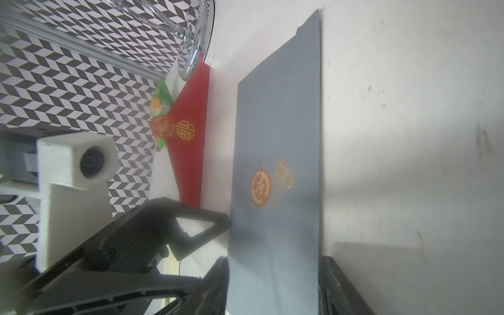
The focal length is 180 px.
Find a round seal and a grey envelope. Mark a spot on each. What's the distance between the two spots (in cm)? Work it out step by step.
Round seal: at (261, 179), depth ≈ 14.5 cm
Grey envelope: at (273, 233), depth ≈ 12.8 cm
Difference in the image plane ≈ 3.6 cm
Depth difference = 14.5 − 12.8 = 1.7 cm
Distance = √(difference in the image plane² + depth difference²) = √(3.6² + 1.7²) = 4.0 cm
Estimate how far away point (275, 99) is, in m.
0.14
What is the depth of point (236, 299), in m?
0.15
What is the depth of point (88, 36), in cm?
51.2
